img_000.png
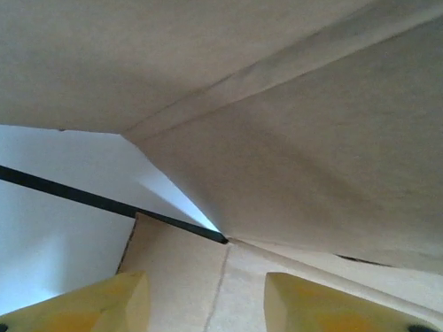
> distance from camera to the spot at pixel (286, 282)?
8.4 cm
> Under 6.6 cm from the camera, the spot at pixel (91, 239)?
nope
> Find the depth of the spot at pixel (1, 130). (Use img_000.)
10.1 cm
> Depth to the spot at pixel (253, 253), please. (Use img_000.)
14.7 cm
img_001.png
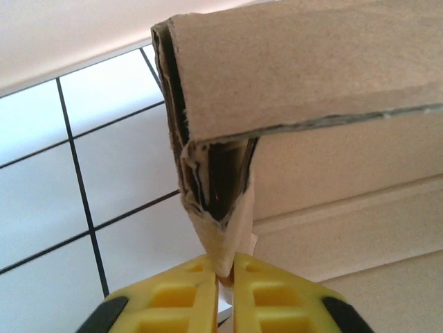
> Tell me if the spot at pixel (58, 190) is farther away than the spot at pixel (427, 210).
yep
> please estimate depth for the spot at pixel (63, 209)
22.1 cm
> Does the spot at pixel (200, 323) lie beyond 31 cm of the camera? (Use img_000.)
nope
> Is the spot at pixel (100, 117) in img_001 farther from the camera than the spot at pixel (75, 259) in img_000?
yep
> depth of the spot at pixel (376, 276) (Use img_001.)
17.3 cm
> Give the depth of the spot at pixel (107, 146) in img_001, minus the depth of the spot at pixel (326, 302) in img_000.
17.5 cm
